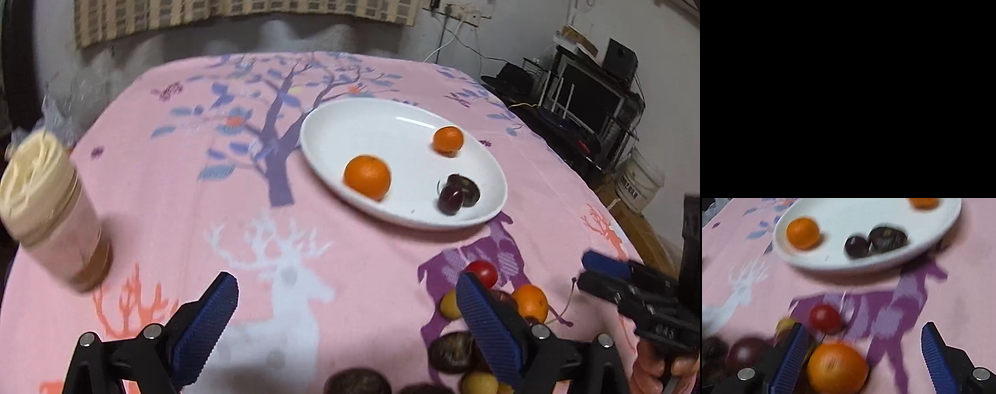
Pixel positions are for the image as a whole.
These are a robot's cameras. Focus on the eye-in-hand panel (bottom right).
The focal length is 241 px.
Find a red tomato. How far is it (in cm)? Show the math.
Location: (825, 317)
Edge pixels: (809, 311), (842, 327)
Size in the image = sqrt((842 - 809)^2 + (327 - 311)^2) = 37 px
Real size: about 3.1 cm
Distance from the camera = focal length * real size / size in the image = 241 * 3.1 / 37 = 20.2 cm
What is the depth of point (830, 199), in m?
0.399
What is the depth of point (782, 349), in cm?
9.2
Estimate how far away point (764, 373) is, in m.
0.075
